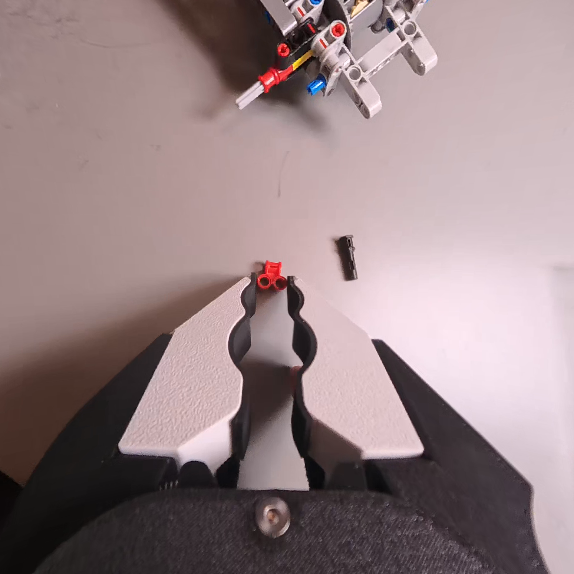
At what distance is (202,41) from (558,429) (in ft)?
0.98

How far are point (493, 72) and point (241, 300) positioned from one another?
0.726ft

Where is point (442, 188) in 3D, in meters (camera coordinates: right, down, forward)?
(0.091, -0.057, 0.186)

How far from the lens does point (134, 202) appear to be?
0.15 metres

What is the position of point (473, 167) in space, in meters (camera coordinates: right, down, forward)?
(0.112, -0.071, 0.191)

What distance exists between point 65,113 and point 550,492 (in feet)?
1.09

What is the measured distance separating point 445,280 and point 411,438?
134 mm

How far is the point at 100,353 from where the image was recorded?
0.458 ft

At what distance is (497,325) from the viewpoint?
0.18 m

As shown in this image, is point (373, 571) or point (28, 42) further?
point (28, 42)

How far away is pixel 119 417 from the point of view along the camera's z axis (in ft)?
0.22

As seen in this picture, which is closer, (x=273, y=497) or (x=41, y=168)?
(x=273, y=497)

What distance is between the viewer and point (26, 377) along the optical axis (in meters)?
0.13

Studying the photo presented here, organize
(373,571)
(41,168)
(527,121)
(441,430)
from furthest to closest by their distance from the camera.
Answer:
(527,121) → (41,168) → (441,430) → (373,571)

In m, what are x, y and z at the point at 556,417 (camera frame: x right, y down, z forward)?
(0.156, 0.077, 0.176)

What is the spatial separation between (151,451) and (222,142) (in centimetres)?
15.5

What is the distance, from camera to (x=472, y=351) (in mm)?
173

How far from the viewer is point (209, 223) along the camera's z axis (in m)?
0.16

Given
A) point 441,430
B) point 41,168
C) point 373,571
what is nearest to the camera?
point 373,571

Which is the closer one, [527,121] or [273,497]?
[273,497]

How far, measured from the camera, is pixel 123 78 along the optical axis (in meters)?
0.16

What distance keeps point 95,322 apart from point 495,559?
161 mm

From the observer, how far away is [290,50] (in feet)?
0.46
